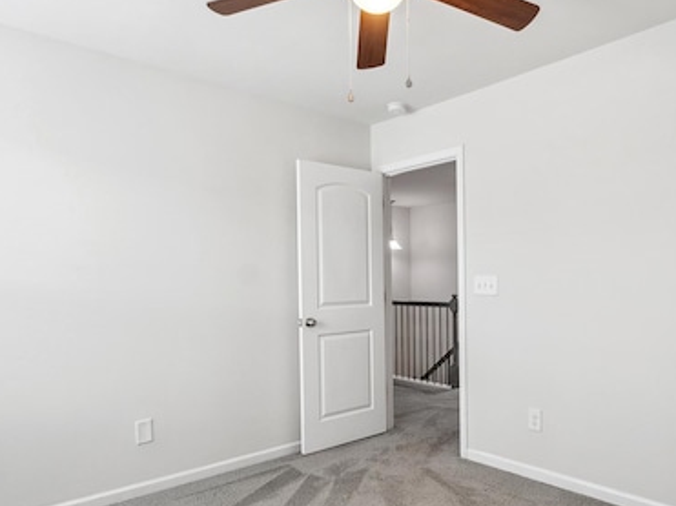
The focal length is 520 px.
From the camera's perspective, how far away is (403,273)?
9029 mm

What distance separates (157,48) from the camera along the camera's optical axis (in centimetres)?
289

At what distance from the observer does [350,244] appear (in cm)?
380

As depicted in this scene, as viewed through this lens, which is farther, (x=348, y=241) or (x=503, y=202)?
(x=348, y=241)

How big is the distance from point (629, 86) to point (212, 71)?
2.27 m

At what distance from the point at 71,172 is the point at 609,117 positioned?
2.78 m

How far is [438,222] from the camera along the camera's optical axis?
8611 millimetres

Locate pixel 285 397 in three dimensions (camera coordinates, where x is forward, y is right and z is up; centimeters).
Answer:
(356, -35, -99)

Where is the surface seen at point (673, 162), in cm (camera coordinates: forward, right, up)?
(241, 161, 43)

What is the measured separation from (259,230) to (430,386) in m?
3.07

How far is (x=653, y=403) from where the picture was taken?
95.7 inches

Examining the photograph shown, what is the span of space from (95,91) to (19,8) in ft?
1.62

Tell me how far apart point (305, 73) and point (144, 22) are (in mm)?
887

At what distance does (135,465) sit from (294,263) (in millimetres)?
1559

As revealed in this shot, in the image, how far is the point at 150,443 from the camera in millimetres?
2988

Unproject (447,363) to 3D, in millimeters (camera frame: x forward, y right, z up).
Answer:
(6851, 1487, -1489)

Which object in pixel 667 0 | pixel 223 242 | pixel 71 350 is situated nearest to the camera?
pixel 667 0

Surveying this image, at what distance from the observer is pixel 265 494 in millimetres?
2864

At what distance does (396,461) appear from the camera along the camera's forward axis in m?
3.29

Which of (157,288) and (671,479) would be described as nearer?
(671,479)

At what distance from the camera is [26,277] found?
105 inches

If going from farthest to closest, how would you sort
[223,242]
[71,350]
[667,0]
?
[223,242] > [71,350] > [667,0]

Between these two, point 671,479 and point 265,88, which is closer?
point 671,479
